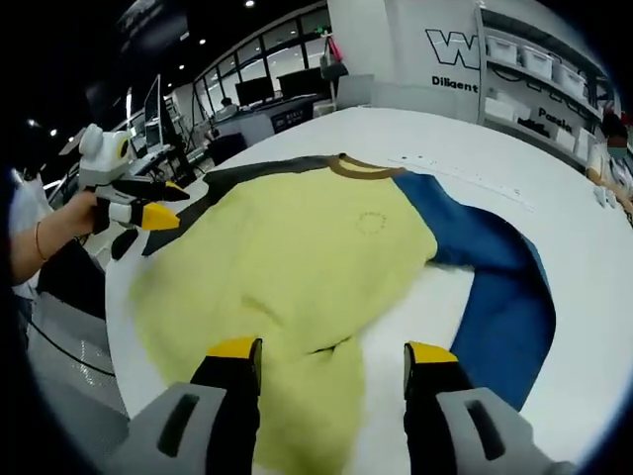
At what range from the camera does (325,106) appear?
6.203ft

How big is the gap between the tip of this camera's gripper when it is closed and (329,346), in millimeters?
26

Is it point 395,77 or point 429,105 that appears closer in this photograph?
point 429,105

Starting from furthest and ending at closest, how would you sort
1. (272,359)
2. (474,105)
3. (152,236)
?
(474,105) > (152,236) > (272,359)

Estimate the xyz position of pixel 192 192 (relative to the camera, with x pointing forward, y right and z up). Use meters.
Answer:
(0.418, -0.331, 0.137)

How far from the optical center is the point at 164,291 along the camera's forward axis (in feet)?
0.68

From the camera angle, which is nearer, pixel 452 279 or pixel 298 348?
pixel 298 348

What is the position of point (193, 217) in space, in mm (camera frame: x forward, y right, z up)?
(321, -246, 57)

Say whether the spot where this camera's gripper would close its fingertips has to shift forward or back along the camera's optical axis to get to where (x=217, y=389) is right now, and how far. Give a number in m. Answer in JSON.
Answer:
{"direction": "back", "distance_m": 0.071}

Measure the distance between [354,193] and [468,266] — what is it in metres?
0.17

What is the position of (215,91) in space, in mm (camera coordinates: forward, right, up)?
(3970, -3174, 4411)

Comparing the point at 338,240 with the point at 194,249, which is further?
the point at 194,249

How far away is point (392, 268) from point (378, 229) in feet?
0.18

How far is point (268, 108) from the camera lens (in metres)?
1.69

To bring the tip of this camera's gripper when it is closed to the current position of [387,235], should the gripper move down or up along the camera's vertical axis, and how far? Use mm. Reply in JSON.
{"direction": "up", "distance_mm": 70}

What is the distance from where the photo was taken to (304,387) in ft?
0.41

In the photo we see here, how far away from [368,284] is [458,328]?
88 millimetres

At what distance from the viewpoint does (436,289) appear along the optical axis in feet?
0.54

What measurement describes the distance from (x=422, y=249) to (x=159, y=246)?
0.40 meters

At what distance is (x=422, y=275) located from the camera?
7.01 inches

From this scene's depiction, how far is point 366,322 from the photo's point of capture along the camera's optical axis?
0.15 m

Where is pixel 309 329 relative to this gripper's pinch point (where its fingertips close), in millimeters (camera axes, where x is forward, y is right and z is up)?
(29, -26, -9)

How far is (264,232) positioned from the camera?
251mm

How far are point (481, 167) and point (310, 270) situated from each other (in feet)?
1.27

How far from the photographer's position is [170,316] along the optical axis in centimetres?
18.0

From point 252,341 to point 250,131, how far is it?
240.8 centimetres

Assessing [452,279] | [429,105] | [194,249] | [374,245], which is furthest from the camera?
[429,105]
